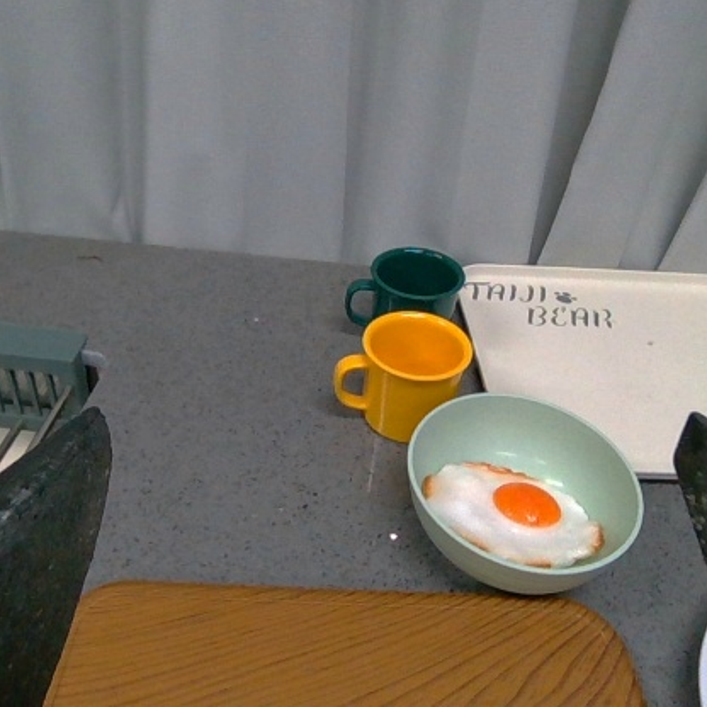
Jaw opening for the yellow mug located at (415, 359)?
9.1 cm

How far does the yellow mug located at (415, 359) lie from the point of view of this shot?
50.6 cm

